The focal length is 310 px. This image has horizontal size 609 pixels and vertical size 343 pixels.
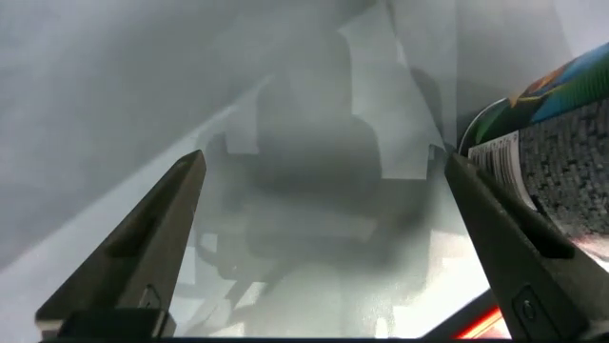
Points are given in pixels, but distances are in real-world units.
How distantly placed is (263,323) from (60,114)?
0.146 m

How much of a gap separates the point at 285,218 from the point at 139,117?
0.089 metres

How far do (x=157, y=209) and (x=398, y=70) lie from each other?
0.384ft

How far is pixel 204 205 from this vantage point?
0.481 ft

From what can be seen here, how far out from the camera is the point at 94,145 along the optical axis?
0.154 metres

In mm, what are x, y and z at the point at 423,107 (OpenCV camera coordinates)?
(54, -32, 141)

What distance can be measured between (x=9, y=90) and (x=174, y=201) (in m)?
0.141

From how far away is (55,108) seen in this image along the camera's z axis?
15.7 cm

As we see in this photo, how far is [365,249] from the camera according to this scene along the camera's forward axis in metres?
0.139

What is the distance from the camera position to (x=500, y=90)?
140mm

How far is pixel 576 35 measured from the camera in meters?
0.140

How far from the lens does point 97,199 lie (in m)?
0.151

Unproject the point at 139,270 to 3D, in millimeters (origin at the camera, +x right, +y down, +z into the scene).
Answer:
(-40, 22, 75)

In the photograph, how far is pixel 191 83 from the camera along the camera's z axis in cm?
15.2

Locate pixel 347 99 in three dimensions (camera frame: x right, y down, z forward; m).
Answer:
(0.020, -0.036, 0.144)

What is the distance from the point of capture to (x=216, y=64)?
0.151 metres

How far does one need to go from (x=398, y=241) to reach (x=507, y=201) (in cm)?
5.0
